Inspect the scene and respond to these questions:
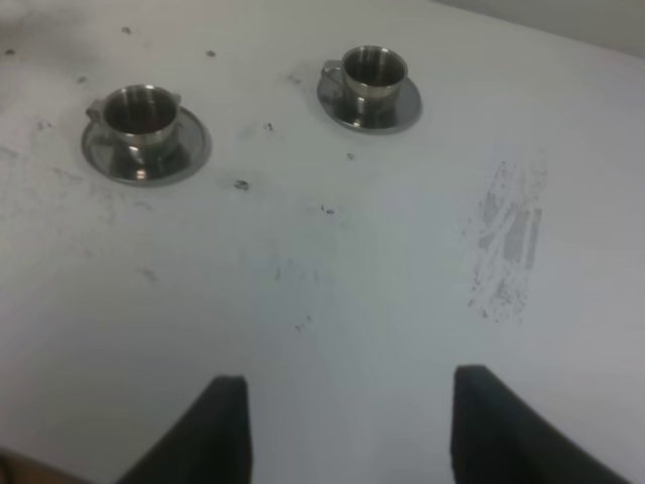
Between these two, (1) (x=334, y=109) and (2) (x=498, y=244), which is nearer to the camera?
(2) (x=498, y=244)

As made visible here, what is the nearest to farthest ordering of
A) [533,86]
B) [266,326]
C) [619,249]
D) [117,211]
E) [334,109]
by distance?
[266,326]
[117,211]
[619,249]
[334,109]
[533,86]

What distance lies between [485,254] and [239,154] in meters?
0.209

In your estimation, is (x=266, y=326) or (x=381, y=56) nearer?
(x=266, y=326)

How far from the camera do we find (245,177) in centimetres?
48.4

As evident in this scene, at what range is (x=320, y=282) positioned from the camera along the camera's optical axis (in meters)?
0.429

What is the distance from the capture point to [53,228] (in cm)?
43.3

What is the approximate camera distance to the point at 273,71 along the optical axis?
0.573 m

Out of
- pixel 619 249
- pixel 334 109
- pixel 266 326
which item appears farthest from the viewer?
pixel 334 109

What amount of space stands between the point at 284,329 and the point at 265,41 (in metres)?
0.321

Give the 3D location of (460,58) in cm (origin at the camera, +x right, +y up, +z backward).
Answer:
(13.5, 18.4, -61.9)

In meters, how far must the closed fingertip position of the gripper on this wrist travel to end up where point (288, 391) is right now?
0.264

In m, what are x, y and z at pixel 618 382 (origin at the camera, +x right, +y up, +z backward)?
(0.192, -0.091, -0.406)

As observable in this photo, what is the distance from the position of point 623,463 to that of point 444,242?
378 millimetres

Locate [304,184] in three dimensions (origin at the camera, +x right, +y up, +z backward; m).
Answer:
(-0.016, 0.047, -0.487)

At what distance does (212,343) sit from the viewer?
0.391 m

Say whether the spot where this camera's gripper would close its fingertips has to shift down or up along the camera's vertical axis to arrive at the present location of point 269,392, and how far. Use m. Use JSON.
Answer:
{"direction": "down", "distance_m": 0.061}

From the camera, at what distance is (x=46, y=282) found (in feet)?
1.329

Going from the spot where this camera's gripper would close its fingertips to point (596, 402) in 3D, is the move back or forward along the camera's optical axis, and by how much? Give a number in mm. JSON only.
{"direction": "back", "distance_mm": 23}

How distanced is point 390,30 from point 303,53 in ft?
0.342

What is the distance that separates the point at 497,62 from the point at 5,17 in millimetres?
474

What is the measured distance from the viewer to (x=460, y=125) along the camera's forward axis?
553 millimetres

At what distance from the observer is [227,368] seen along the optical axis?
1.250 ft

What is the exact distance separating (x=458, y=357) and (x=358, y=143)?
208 millimetres

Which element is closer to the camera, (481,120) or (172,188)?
(172,188)

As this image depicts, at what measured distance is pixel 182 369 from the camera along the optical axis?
1.240 feet

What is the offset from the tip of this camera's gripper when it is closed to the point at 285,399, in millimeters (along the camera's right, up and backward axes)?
(-26, -65, -253)
